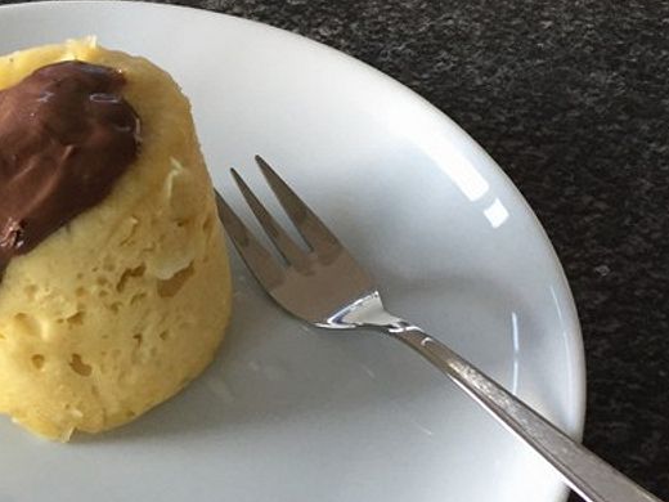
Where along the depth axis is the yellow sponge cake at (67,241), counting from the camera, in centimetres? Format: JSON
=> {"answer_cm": 37.2}
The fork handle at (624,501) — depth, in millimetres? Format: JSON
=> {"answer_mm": 337}
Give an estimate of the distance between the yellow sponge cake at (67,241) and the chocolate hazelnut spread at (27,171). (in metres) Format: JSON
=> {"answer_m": 0.017}
